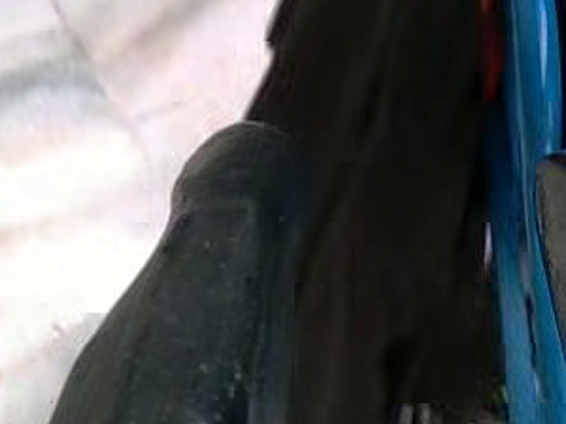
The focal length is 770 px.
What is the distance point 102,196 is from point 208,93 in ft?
0.626

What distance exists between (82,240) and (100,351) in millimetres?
898

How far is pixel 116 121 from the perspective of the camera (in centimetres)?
99.6

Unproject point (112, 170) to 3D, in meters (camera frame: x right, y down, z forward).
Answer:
(-0.209, -0.053, 0.971)

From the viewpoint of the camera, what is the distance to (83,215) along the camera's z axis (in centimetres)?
94.8

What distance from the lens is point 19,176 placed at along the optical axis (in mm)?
966

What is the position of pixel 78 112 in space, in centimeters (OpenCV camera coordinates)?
(-25.9, -12.9, 100.0)

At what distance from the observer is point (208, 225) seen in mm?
73

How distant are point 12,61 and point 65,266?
0.984 ft

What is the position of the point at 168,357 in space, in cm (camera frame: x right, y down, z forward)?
(-0.8, 1.1, 6.1)

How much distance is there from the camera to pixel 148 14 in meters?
1.062

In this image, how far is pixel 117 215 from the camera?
949 mm

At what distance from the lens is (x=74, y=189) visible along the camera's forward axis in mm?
960

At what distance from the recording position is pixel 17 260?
925mm

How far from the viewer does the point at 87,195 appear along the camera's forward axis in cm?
95.7
